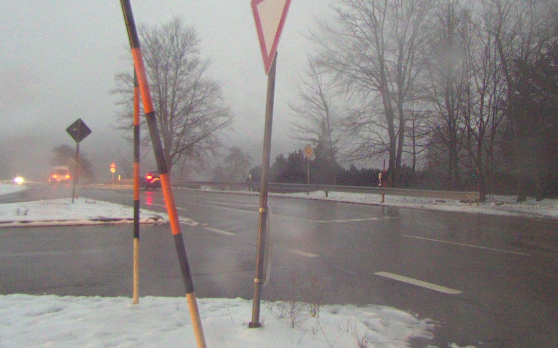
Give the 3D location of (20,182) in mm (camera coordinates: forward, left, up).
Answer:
(47481, 24751, -781)

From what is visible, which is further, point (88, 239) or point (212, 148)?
point (212, 148)

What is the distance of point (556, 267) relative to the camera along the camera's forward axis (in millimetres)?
7640

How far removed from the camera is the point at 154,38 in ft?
8.54

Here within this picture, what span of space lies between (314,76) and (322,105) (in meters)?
1.94

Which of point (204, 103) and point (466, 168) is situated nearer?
point (466, 168)

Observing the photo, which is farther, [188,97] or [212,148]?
[212,148]

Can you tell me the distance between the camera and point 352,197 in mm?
23672

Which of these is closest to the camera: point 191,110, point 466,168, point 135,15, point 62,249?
point 135,15

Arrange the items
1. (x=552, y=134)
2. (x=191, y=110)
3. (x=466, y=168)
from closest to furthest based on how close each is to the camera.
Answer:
(x=552, y=134)
(x=466, y=168)
(x=191, y=110)

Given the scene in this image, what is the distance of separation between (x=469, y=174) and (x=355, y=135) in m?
7.60

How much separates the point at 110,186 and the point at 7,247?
57.3 m

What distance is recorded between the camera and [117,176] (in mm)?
63238

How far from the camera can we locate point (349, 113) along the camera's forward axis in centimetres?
3121

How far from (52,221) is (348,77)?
2120 centimetres

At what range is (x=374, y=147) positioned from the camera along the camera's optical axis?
3051 cm

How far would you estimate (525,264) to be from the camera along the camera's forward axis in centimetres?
799

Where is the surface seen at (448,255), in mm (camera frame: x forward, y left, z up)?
(8561, -2908, -1356)

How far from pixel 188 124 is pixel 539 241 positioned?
42.3 meters

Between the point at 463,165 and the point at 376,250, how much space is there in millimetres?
17690

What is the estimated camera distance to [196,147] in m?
51.6

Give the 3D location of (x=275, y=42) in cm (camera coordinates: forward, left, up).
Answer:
(397, 3, 102)

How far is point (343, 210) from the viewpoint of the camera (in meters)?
16.6
